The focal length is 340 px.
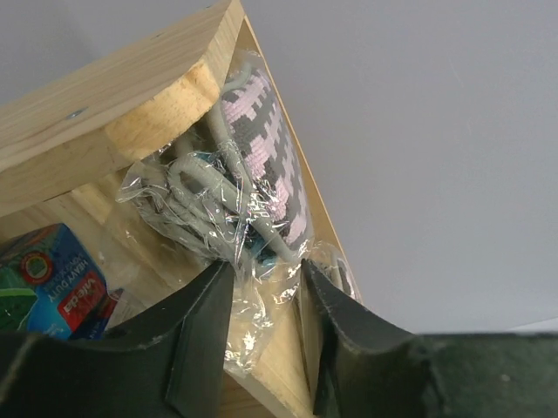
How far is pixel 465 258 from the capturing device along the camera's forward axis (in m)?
0.605

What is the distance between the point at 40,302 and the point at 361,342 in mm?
262

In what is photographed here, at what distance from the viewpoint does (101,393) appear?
5.0 cm

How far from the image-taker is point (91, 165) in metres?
0.107

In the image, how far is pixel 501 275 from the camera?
63.6 centimetres

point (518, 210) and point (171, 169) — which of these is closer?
point (171, 169)

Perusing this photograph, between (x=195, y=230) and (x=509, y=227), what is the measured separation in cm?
59.9

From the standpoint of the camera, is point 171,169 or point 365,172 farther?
point 365,172

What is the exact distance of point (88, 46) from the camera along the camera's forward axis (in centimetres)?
37.2

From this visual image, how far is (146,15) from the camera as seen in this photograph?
0.358m

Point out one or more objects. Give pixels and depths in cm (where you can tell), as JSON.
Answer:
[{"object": "sponge", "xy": [261, 131], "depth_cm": 15.0}, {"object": "shelf", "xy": [131, 78]}]

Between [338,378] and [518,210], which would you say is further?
[518,210]

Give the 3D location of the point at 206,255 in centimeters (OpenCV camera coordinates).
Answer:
(-3.1, 1.7, 13.4)

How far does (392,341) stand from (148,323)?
2.22 inches

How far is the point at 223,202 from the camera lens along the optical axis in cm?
12.6

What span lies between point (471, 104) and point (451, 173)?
0.105 m

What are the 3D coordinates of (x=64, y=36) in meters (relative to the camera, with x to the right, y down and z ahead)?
(-0.237, -0.189, 0.362)

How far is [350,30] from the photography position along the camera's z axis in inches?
15.02
